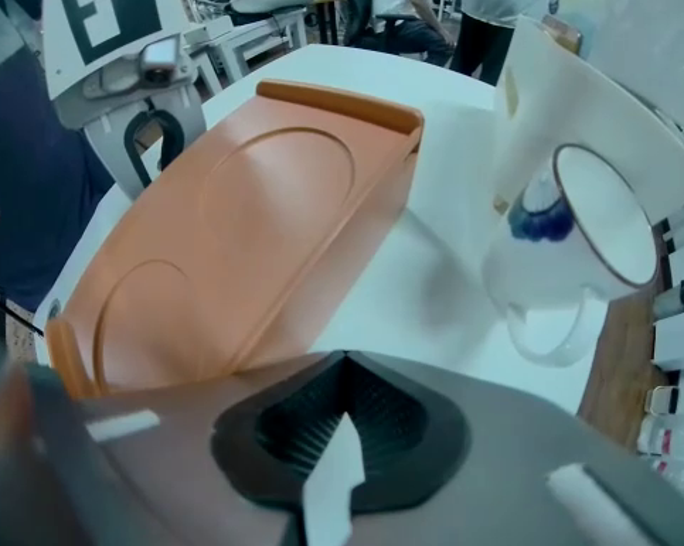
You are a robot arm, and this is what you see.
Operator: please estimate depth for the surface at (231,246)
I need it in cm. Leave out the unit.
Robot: 9
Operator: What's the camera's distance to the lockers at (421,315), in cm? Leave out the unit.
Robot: Not found
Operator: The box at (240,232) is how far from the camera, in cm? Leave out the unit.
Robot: 9
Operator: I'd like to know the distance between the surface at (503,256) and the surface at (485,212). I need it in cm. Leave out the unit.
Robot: 8
